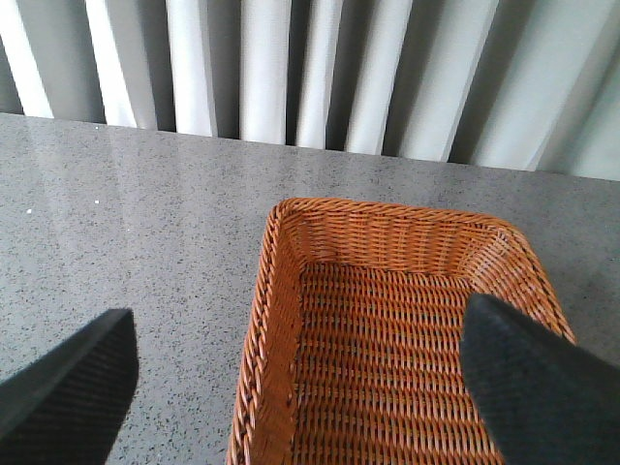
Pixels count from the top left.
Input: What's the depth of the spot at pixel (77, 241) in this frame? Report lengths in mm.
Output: approximately 481 mm
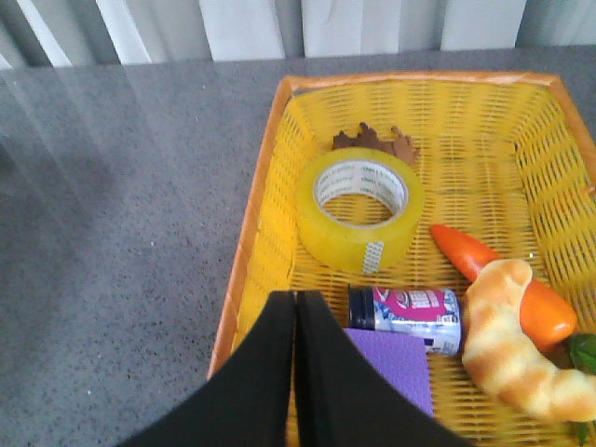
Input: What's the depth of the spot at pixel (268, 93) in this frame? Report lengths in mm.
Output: approximately 588 mm
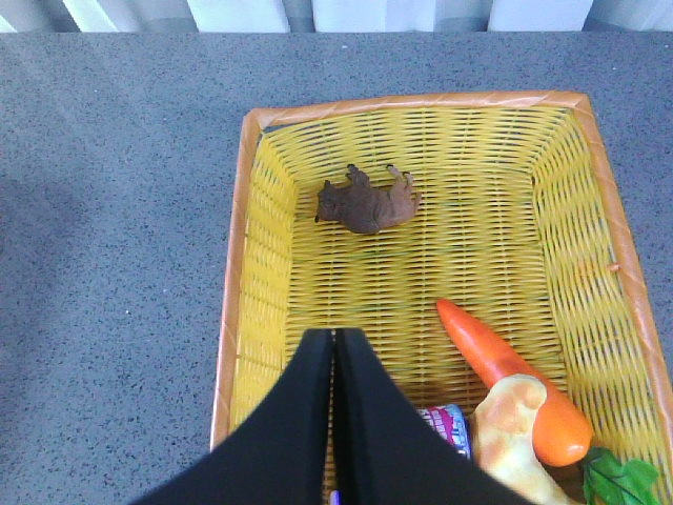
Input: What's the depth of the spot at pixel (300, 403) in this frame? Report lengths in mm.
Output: approximately 81 mm
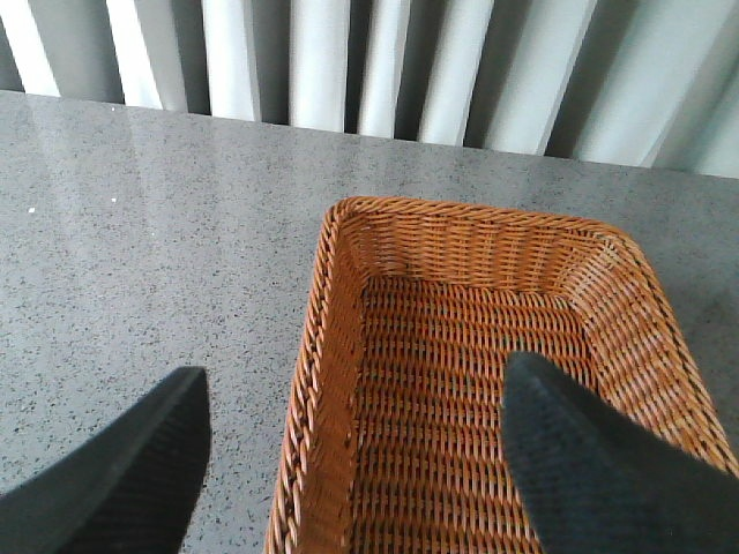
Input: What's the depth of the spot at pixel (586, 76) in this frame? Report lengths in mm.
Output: approximately 607 mm
